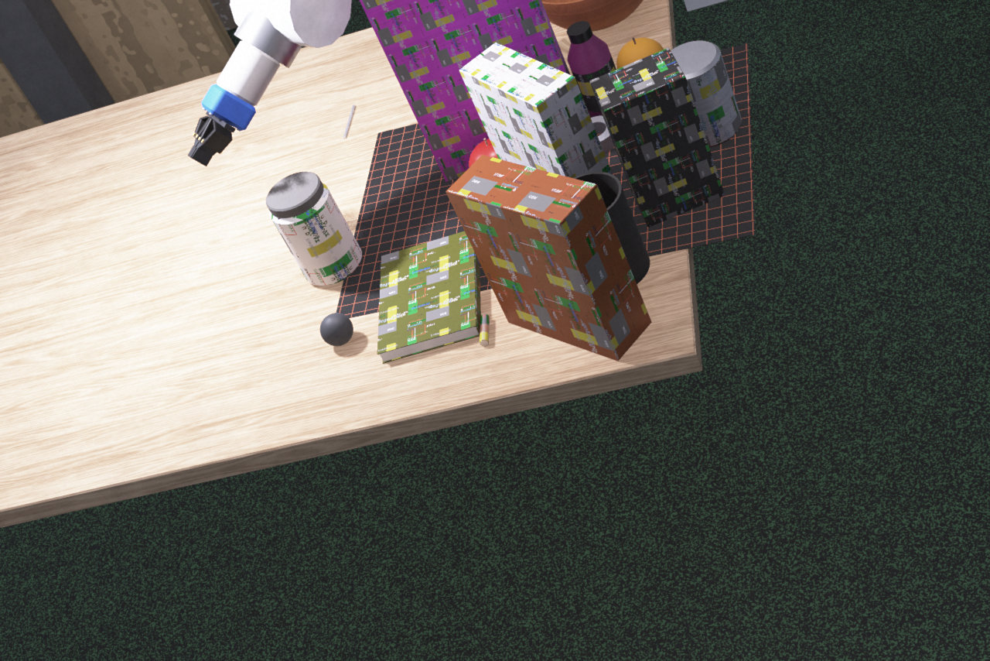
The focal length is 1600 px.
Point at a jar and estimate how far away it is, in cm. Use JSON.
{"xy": [313, 228], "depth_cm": 194.2}
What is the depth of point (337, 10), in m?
1.935
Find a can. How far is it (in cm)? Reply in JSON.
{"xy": [709, 90], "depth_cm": 187.9}
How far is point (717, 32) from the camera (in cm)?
355.8
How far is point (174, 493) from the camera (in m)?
3.088
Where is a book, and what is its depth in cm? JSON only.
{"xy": [428, 297], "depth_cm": 189.2}
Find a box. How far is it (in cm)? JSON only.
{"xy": [534, 113], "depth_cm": 176.0}
